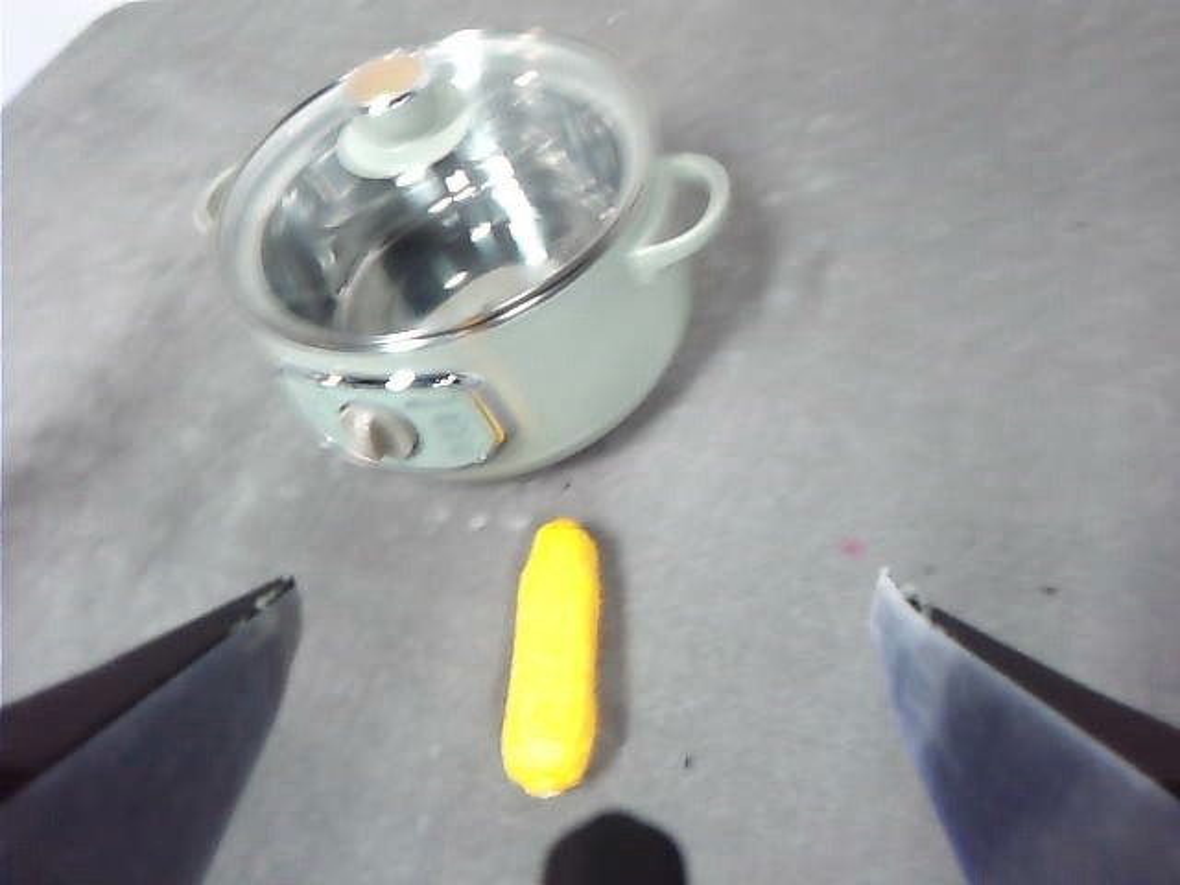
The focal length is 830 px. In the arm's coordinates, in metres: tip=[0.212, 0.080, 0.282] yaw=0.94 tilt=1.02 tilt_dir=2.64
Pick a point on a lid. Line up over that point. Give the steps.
Lid: pixel (424, 201)
Going straight down, the gripper lands: below the picture
Offset right in the picture ≈ -0.154 m
Offset up in the picture ≈ 0.378 m
Picture right, in the arm's axes = (cos(yaw), sin(yaw)) = (cos(0.94), sin(0.94)) = (0.590, 0.808)
Picture up, in the arm's axes = (-sin(yaw), cos(yaw)) = (-0.808, 0.590)
Move = offset right × picture right + offset up × picture up = -0.154 × (0.590, 0.808) + 0.378 × (-0.808, 0.590) = (-0.396, 0.099) m
New position = tip + move = (0.212, 0.080) + (-0.396, 0.099) = (-0.184, 0.179) m
Distance to move = √((-0.396)² + 0.099²) = 0.408 m
Lined up already (within 0.02 m)? 0.408 ≥ 0.02, so no
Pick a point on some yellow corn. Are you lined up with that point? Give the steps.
Yellow corn: pixel (550, 710)
Going straight down, the gripper lands: below the picture
Offset right in the picture ≈ -0.067 m
Offset up in the picture ≈ 0.063 m
Picture right, in the arm's axes = (cos(yaw), sin(yaw)) = (cos(0.94), sin(0.94)) = (0.590, 0.808)
Picture up, in the arm's axes = (-sin(yaw), cos(yaw)) = (-0.808, 0.590)
Move = offset right × picture right + offset up × picture up = -0.067 × (0.590, 0.808) + 0.063 × (-0.808, 0.590) = (-0.090, -0.017) m
New position = tip + move = (0.212, 0.080) + (-0.090, -0.017) = (0.122, 0.063) m
Distance to move = √((-0.090)² + (-0.017)²) = 0.092 m
Lined up (within 0.02 m)? 0.092 ≥ 0.02, so no
